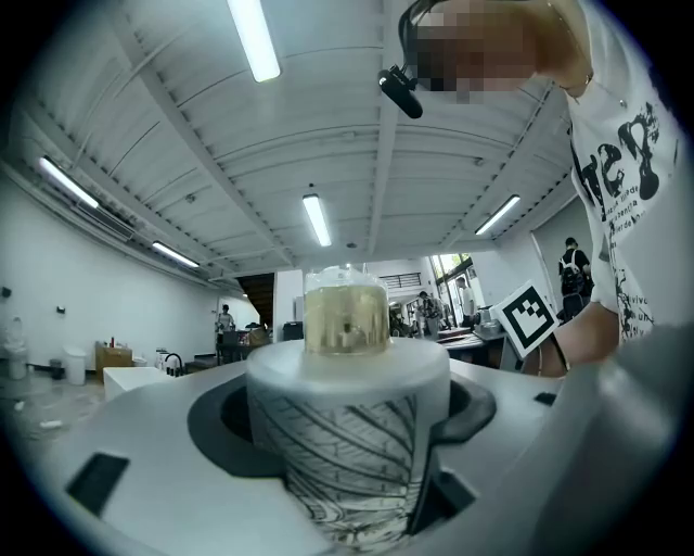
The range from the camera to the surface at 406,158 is 1.8 meters.
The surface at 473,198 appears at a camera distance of 2.6 meters.
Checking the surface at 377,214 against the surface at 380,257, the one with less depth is the surface at 377,214.
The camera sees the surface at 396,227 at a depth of 3.5 meters.
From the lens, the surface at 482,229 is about 3.0 meters away.
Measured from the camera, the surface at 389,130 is 1.3 meters away.
